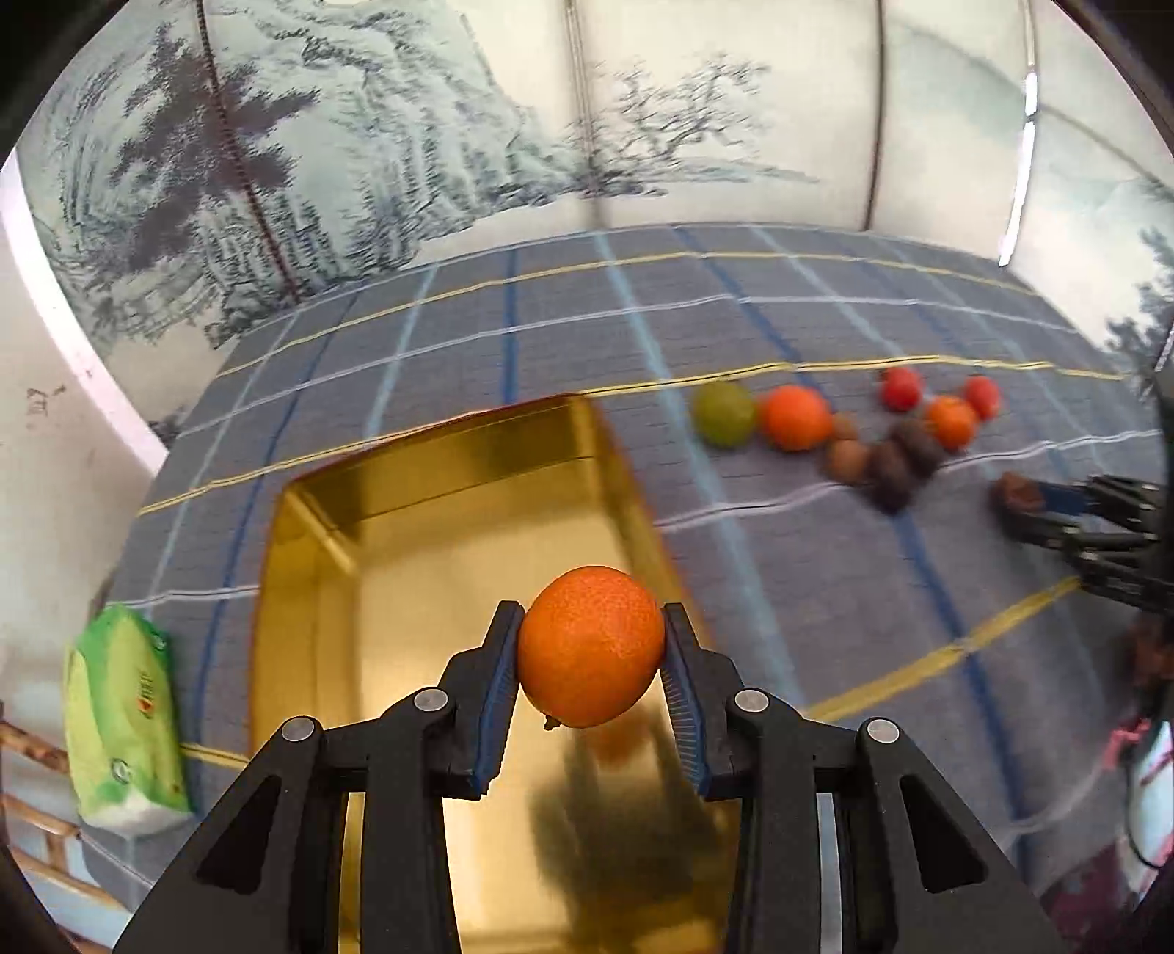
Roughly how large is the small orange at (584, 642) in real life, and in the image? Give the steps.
Physical size ≈ 3.4 cm
Opposite edges: (532, 604), (646, 688)
Size in pixels = √((646 − 532)² + (688 − 604)²) = 142 px
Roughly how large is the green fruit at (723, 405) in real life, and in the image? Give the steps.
Physical size ≈ 3.6 cm
Opposite edges: (723, 381), (723, 448)
Size in pixels = 448 − 381 = 67 px
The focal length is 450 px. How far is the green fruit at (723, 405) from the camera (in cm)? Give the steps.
Distance = focal length × physical size ÷ size in pixels = 450 × 3.6 ÷ 67 = 24.2 cm
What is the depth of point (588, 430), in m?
0.217
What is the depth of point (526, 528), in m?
0.223
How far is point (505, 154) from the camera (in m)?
0.489
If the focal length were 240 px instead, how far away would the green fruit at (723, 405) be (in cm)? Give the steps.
Distance = focal length × physical size ÷ size in pixels = 240 × 3.6 ÷ 67 = 12.9 cm
